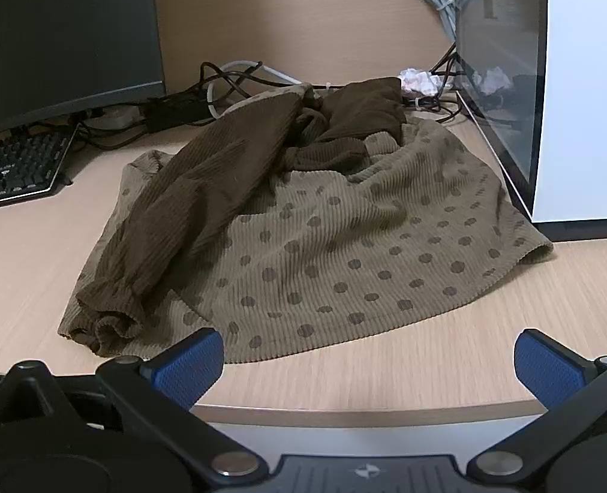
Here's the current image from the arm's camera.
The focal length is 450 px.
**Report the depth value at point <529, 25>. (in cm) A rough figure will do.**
24

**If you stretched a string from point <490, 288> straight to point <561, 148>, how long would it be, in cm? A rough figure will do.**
10

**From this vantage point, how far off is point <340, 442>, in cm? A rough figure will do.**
21

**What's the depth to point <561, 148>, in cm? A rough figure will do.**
24

